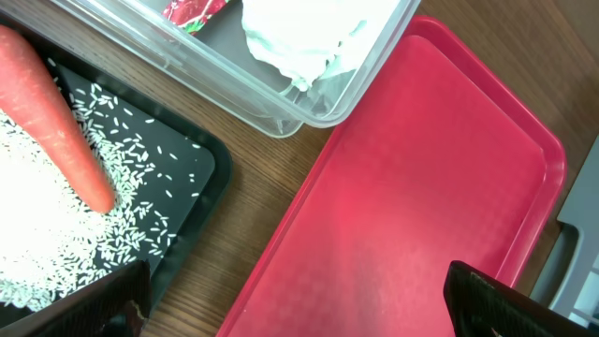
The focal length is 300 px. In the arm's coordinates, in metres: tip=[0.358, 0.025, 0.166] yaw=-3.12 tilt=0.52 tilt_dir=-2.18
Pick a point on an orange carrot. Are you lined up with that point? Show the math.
Orange carrot: at (32, 101)
Where the gripper would land: (233, 199)
Gap right in the image ≈ -0.127 m
Gap up in the image ≈ 0.071 m
Image right, in the arm's axes = (cos(yaw), sin(yaw)) = (cos(-3.12), sin(-3.12)) = (-1.000, -0.022)
Image up, in the arm's axes = (-sin(yaw), cos(yaw)) = (0.022, -1.000)
Move = gap right × image right + gap up × image up = -0.127 × (-1.000, -0.022) + 0.071 × (0.022, -1.000) = (0.129, -0.068) m
Goal = tip + move = (0.358, 0.025) + (0.129, -0.068) = (0.487, -0.043) m
Length of the move = √(0.129² + (-0.068)²) = 0.146 m
Lined up (within 0.02 m)? 0.146 ≥ 0.02, so no
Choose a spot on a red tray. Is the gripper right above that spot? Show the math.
Red tray: at (431, 187)
Where the gripper would land: (233, 199)
Gap right in the image ≈ 0.210 m
Gap up in the image ≈ 0.005 m
Image right, in the arm's axes = (cos(yaw), sin(yaw)) = (cos(-3.12), sin(-3.12)) = (-1.000, -0.022)
Image up, in the arm's axes = (-sin(yaw), cos(yaw)) = (0.022, -1.000)
Move = gap right × image right + gap up × image up = 0.210 × (-1.000, -0.022) + 0.005 × (0.022, -1.000) = (-0.210, -0.010) m
Goal = tip + move = (0.358, 0.025) + (-0.210, -0.010) = (0.148, 0.015) m
Length of the move = √((-0.210)² + (-0.010)²) = 0.210 m
Lined up (within 0.02 m)? 0.210 ≥ 0.02, so no
